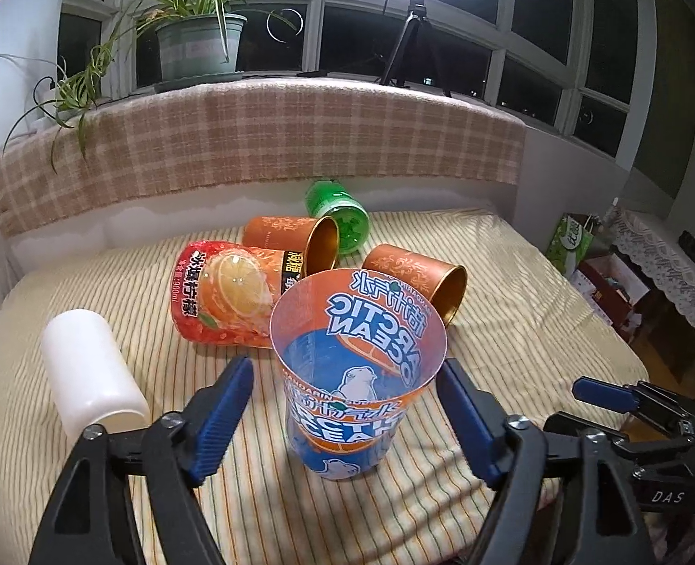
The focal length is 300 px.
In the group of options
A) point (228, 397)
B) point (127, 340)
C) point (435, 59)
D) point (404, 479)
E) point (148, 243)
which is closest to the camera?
point (228, 397)

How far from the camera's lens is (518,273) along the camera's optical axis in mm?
363

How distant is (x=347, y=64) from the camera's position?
907 millimetres

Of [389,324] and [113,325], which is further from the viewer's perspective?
[113,325]

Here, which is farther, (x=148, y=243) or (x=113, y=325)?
(x=148, y=243)

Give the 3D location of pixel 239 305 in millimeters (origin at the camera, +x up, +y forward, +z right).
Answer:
(-16, 192, -73)

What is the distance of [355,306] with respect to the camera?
5.41 inches

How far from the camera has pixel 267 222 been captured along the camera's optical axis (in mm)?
291

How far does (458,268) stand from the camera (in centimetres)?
23.9

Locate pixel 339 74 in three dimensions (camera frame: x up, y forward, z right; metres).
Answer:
(0.777, 0.915, -0.028)

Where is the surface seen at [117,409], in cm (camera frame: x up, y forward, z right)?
(-7.7, 12.8, -14.0)

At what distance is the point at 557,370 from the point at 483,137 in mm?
380

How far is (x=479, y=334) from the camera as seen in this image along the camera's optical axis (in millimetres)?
276

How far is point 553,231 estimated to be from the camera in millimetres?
680

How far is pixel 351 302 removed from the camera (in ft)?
0.449

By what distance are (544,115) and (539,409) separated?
1.887 m

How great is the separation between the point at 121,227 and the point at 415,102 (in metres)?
0.451

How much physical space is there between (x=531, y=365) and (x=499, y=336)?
1.83 inches

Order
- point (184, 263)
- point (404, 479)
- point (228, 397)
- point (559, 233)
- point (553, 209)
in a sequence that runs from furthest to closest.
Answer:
point (559, 233) > point (553, 209) > point (184, 263) > point (404, 479) > point (228, 397)

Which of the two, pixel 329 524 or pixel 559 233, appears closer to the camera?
pixel 329 524

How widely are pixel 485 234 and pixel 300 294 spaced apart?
388mm

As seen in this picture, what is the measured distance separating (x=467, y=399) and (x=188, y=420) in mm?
86

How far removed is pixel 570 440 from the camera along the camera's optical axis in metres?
0.062
